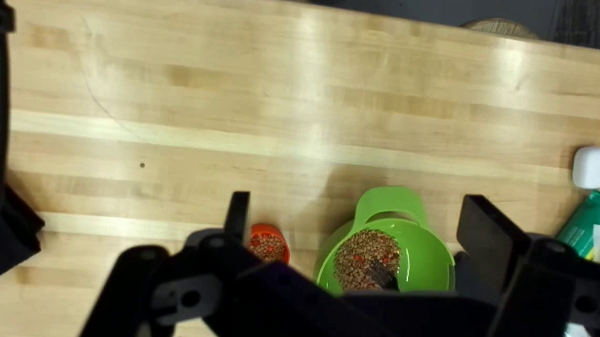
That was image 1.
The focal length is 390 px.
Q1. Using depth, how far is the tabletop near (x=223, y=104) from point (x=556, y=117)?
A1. 48.8 cm

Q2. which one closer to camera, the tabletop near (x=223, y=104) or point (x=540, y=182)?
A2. the tabletop near (x=223, y=104)

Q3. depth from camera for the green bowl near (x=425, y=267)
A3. 55.0 cm

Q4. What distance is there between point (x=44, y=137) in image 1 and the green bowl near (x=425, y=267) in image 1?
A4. 53.8 cm

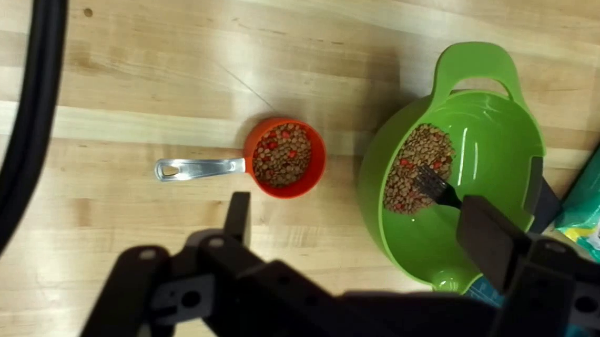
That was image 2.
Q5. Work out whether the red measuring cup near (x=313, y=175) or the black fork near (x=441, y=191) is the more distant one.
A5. the black fork

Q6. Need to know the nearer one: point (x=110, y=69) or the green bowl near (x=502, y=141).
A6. point (x=110, y=69)

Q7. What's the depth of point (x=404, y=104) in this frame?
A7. 41.6 cm

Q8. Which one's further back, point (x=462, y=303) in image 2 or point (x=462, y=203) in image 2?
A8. point (x=462, y=203) in image 2

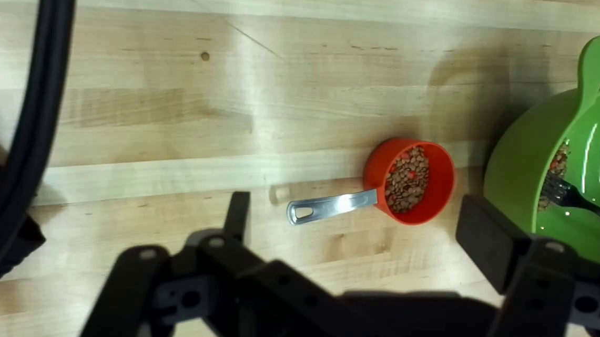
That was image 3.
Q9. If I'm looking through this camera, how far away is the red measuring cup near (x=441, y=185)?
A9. 34.9 cm

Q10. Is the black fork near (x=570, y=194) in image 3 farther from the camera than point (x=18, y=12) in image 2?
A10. yes

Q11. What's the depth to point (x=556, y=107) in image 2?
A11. 49.8 cm

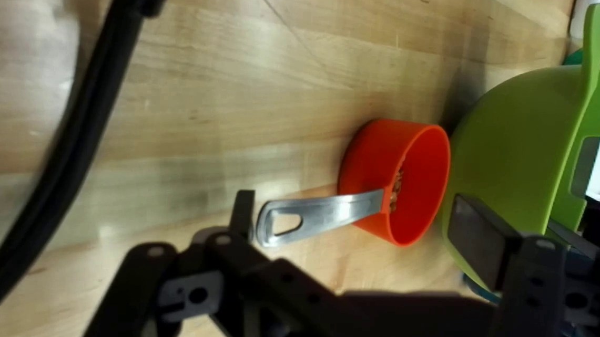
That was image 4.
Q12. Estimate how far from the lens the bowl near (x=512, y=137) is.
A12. 25.3 cm

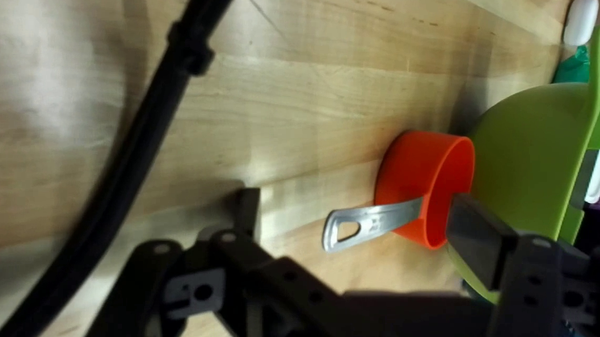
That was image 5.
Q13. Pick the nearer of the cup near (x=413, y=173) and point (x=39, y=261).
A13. point (x=39, y=261)

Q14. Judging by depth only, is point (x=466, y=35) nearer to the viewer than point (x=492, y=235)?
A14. no

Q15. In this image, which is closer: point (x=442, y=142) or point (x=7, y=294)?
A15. point (x=7, y=294)

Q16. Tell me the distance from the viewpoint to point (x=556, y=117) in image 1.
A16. 58.7 cm

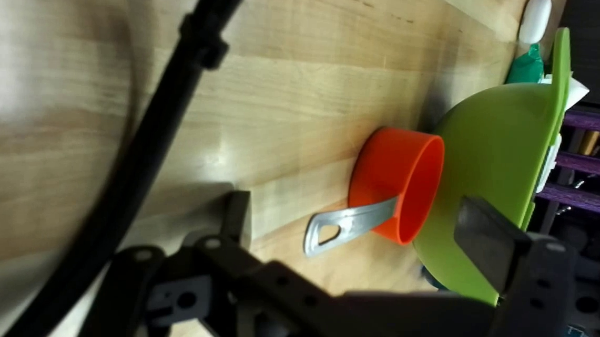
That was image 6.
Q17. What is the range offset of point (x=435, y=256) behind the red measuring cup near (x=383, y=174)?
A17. 6.9 cm

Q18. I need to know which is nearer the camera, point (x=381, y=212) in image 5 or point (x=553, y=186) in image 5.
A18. point (x=381, y=212) in image 5

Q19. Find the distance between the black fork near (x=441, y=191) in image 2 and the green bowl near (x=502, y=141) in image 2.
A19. 7.8 cm

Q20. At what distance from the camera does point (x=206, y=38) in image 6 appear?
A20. 10.0 cm

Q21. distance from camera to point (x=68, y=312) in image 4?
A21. 12.8 cm

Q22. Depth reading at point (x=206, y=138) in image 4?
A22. 15.1 cm

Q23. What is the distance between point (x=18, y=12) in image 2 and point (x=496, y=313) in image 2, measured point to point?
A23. 35.4 cm

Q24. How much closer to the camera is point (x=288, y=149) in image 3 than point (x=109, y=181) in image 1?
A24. 18.4 cm

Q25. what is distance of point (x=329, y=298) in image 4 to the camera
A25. 8.6 cm

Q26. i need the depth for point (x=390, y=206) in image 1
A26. 47.6 cm

